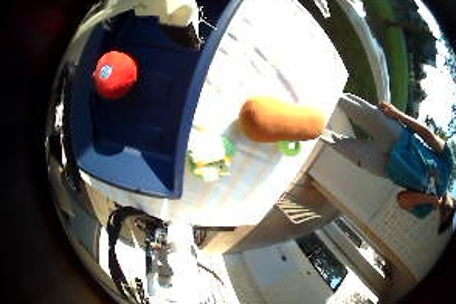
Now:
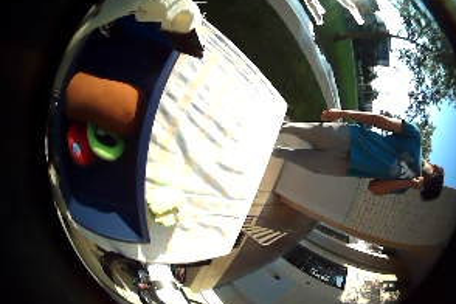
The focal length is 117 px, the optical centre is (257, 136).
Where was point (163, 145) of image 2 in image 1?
[218, 88]
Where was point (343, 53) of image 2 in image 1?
[395, 40]
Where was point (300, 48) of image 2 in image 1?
[352, 25]
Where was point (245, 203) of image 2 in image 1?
[289, 173]
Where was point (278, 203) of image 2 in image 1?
[308, 186]
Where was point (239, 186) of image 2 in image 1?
hidden
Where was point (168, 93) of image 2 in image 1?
[229, 34]
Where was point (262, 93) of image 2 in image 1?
[326, 55]
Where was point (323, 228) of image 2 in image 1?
[341, 224]
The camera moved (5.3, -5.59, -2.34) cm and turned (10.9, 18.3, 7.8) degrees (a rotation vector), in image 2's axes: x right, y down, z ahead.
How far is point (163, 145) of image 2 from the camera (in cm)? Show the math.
In image 1: (218, 88)
Lens distortion: too large to triangulate
Estimated depth ≈ 20.1 cm
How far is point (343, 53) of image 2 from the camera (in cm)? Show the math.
In image 1: (395, 40)
Lens distortion: too large to triangulate
Estimated depth ≈ 326.4 cm
